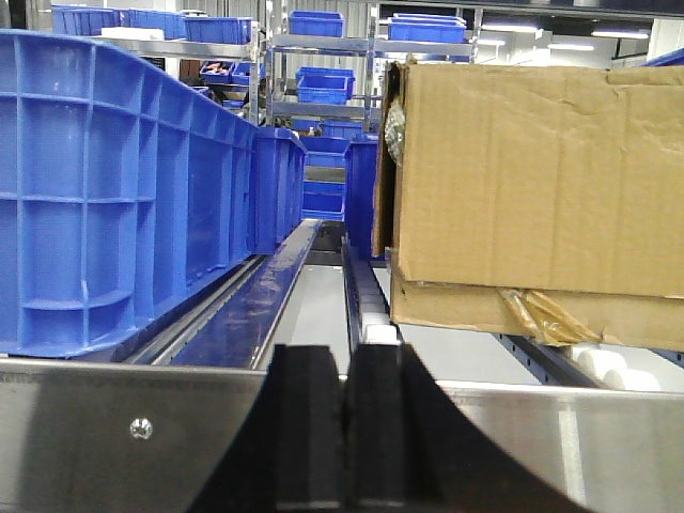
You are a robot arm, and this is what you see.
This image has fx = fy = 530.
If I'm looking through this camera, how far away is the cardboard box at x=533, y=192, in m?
Roughly 0.368 metres.
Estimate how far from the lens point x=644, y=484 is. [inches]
The depth is 8.5 inches.
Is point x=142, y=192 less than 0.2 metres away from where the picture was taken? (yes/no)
No
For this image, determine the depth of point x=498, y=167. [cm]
Close to 37.0 centimetres.
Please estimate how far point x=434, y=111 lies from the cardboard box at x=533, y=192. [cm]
Somewhere around 8.9 centimetres.
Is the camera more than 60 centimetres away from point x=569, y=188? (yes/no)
No
